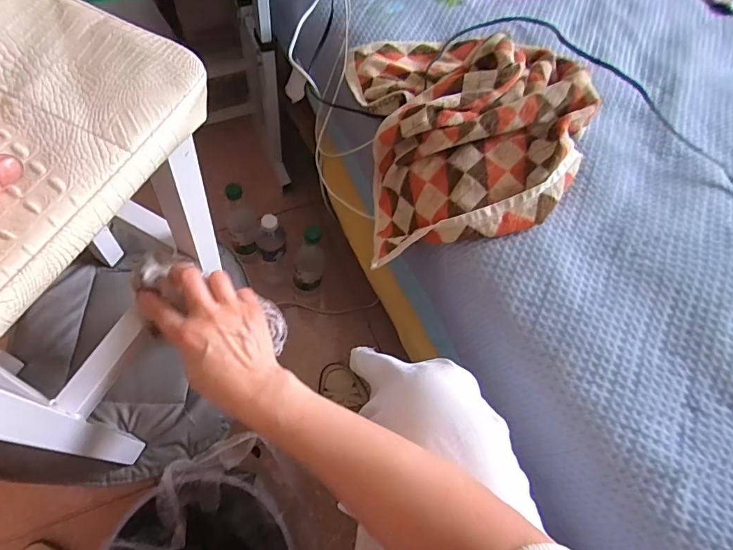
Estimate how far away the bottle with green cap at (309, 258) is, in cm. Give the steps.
Endpoints: (314, 226), (307, 291)
Real span: about 13.7 cm
Apparent span = sqrt((314 - 307)^2 + (291 - 226)^2) = 65 px
Focal length: about 440 px
Distance from the camera = focal length * real span / apparent span = 440 * 13.7 / 65 = 92.7 cm
